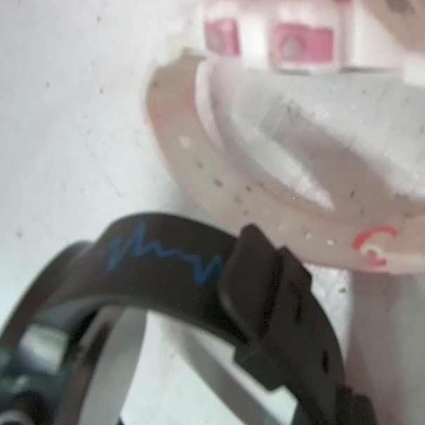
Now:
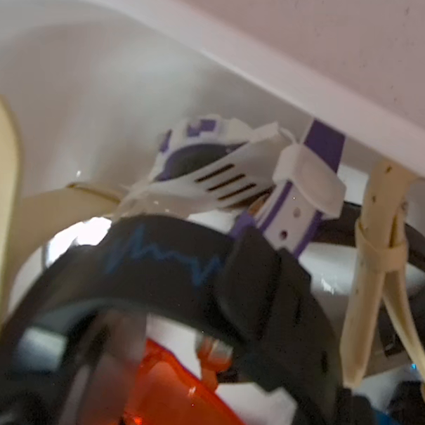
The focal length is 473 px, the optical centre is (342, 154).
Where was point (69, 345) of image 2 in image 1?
on the gripper
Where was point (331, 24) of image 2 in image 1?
out of view
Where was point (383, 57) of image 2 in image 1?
out of view
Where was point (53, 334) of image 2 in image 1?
on the gripper
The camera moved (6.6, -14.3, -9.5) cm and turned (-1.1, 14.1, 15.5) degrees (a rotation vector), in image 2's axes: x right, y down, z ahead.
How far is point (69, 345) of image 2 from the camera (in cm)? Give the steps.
In image 1: it moves with the camera, so can't triangulate
Depth ≈ 8.3 cm
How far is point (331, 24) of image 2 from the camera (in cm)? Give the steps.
In image 1: out of view, so can't triangulate
Depth ≈ 13.2 cm
